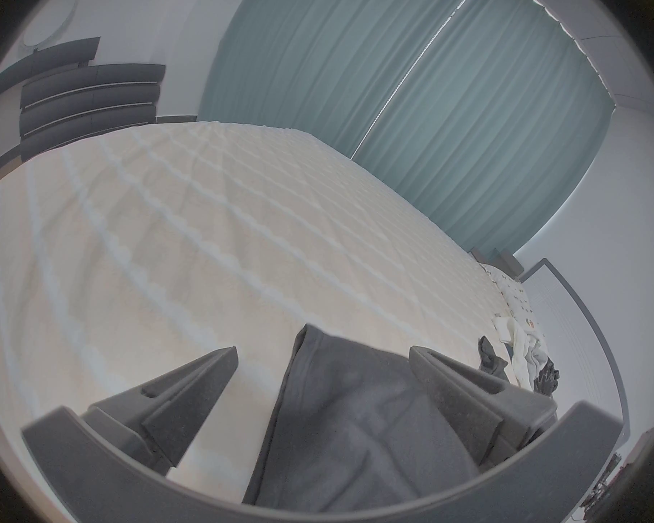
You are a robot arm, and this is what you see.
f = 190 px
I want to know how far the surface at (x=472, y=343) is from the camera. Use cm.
about 35.6 cm
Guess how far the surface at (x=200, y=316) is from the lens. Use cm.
about 13.9 cm
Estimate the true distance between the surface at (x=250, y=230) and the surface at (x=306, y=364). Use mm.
about 178 mm
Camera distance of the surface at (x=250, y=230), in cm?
about 23.8 cm
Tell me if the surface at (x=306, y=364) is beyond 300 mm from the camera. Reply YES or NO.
NO
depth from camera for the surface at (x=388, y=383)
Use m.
about 0.180 m
